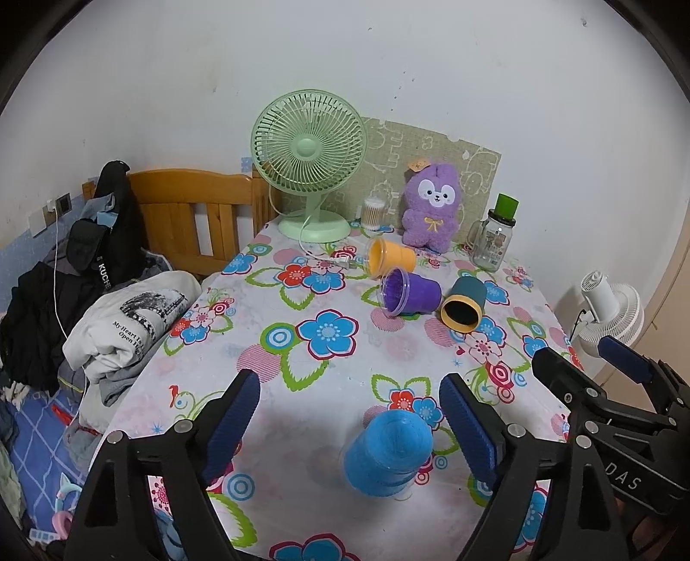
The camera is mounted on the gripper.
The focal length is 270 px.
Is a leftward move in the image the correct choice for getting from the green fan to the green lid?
No
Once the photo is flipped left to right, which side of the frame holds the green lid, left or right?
Left
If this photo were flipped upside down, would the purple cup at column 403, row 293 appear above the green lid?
Yes
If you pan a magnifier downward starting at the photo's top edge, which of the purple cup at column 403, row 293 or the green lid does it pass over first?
The green lid
